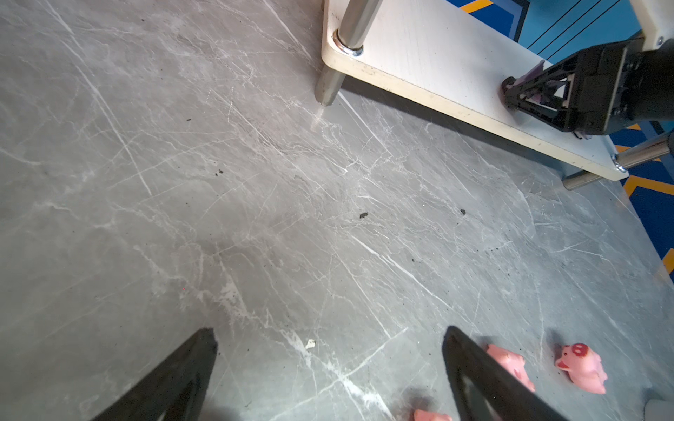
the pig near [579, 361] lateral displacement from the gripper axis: right 26.1 cm
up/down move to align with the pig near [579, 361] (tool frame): down 15.6 cm
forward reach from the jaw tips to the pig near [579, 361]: 8.6 cm
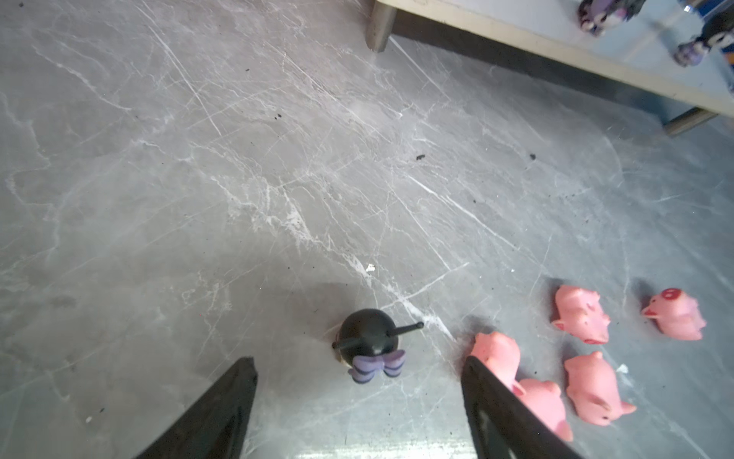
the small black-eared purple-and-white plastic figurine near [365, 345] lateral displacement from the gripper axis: right 0.5 cm
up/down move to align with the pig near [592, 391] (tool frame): down 10.4 cm
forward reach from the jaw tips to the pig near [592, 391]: 5.7 cm
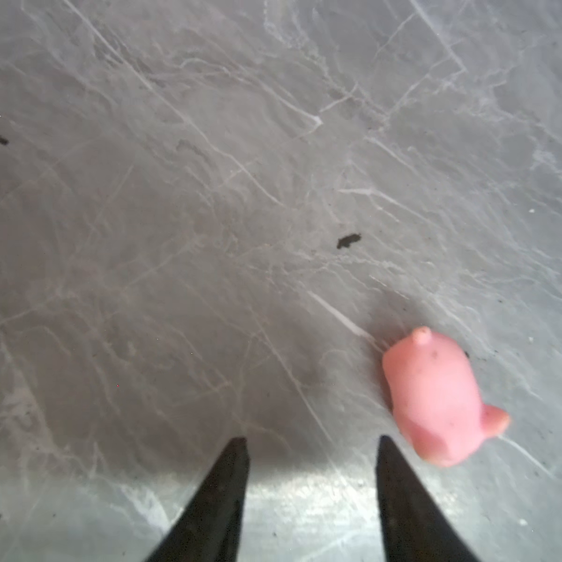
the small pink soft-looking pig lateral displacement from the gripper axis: right 4.4 cm
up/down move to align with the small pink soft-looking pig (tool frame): up 0.2 cm
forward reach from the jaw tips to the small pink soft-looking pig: 1.1 cm
